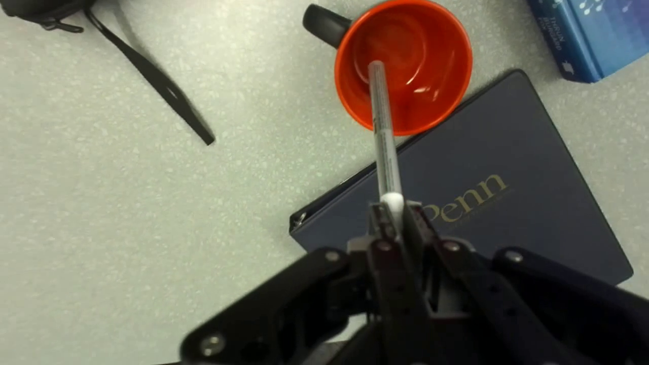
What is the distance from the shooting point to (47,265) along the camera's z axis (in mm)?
455

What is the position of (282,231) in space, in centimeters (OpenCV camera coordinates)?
(-4.9, 5.3, 41.6)

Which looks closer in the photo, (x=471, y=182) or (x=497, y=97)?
(x=497, y=97)

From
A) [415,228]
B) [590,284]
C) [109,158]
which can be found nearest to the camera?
[590,284]

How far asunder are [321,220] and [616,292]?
0.917ft

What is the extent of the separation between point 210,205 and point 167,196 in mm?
46

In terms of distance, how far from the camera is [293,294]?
101 millimetres

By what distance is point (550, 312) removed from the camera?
10.7cm

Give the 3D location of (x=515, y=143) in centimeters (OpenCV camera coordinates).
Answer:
(17.2, -3.7, 33.8)

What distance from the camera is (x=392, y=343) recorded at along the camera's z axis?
0.076 meters

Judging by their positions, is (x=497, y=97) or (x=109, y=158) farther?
(x=109, y=158)

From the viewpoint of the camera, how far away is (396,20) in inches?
10.92

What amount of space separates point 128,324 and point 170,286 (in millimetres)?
102

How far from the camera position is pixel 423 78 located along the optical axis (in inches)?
11.37

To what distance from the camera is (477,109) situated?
32.6 cm

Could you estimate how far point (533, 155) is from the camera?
34.2 centimetres

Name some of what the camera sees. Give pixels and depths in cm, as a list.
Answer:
- pen (384, 134): 19.3 cm

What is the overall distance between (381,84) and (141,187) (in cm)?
29.5
